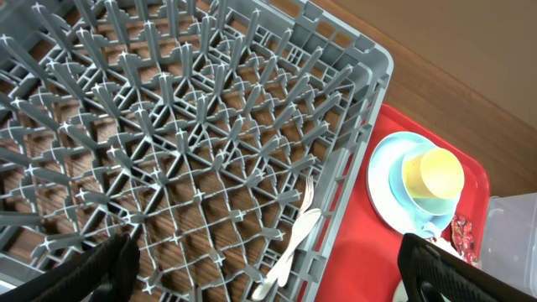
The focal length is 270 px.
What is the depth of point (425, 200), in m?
0.420
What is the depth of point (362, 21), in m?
0.557
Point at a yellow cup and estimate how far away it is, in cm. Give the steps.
Position in the image: (433, 173)
Opposite edges: (404, 173), (463, 173)
Size in pixels = 463 - 404 = 59 px
Physical size ≈ 8.5 cm
Depth = focal length × physical size / size in pixels = 270 × 8.5 / 59 = 38.9 cm
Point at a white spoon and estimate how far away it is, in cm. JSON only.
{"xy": [304, 223], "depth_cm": 35.4}
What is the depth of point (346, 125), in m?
0.448
